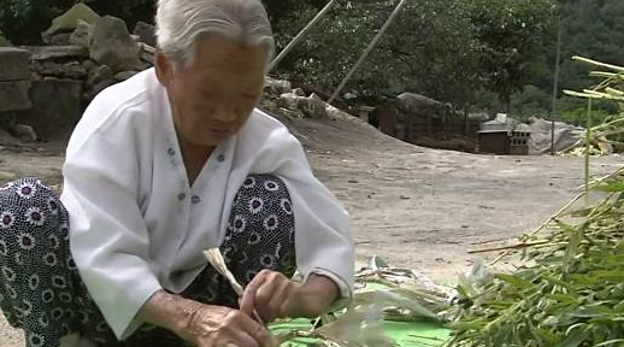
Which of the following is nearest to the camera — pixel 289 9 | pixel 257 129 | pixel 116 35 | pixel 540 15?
pixel 257 129

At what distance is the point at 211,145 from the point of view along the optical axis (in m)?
1.88

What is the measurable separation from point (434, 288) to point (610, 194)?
0.93 meters

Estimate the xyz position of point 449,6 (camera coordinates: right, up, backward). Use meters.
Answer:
(2.46, 2.98, -17.11)

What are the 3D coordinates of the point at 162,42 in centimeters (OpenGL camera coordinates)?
(-28, 24, -178)

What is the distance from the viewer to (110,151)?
1786 mm

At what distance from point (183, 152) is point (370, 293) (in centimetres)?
52

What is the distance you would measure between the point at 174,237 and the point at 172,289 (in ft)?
0.33

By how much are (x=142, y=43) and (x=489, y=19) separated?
515 inches

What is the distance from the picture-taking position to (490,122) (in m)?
16.6

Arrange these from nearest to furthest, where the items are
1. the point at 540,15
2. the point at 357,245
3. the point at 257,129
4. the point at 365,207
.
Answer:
the point at 257,129 < the point at 357,245 < the point at 365,207 < the point at 540,15

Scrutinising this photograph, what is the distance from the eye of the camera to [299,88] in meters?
11.0

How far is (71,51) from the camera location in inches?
299

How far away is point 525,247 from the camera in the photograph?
197 centimetres

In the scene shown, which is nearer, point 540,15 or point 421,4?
point 421,4

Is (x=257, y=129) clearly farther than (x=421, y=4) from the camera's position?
No

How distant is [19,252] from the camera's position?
71.1 inches

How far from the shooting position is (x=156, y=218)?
1.83m

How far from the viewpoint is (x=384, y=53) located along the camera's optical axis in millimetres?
14624

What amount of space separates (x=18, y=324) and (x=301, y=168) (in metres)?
0.66

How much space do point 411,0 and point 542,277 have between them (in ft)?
47.1

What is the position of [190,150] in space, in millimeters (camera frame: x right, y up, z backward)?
(-238, 46, -1888)
